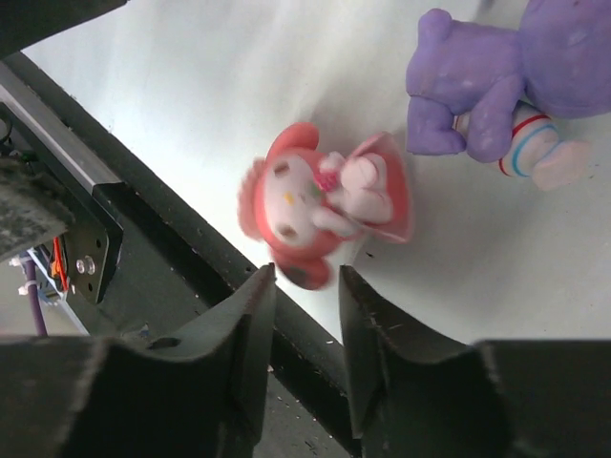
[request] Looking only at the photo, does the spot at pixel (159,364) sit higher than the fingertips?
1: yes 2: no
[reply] 2
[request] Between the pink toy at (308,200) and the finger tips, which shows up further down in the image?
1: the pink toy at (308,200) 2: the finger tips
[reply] 2
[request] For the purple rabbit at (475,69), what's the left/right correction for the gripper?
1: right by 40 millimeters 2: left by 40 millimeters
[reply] 1
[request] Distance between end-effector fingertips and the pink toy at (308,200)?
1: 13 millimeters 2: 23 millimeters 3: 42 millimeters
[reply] 3
